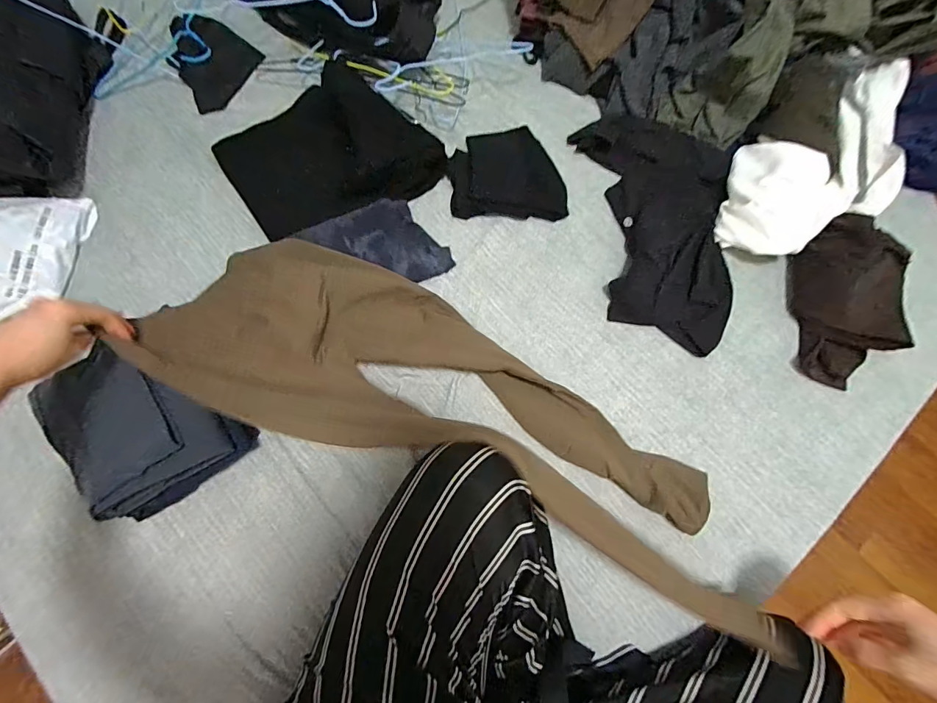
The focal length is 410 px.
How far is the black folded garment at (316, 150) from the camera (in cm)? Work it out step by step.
Opposite edges: (266, 236), (421, 125)
Real size ≈ 29.9 cm
Size in pixels = √((421 − 266)² + (236 − 125)²) = 191 px
Distance from the camera = focal length × real size / size in pixels = 410 × 29.9 / 191 = 64.2 cm
